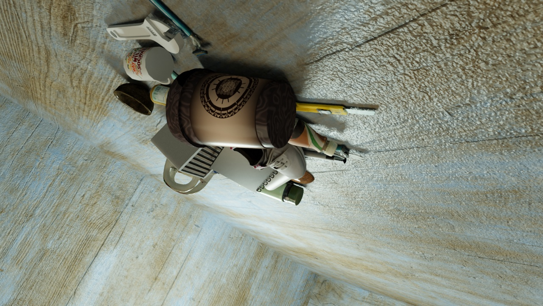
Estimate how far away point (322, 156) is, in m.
0.992
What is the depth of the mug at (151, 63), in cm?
90.0
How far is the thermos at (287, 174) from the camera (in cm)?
116.3
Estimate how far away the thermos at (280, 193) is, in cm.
136.4
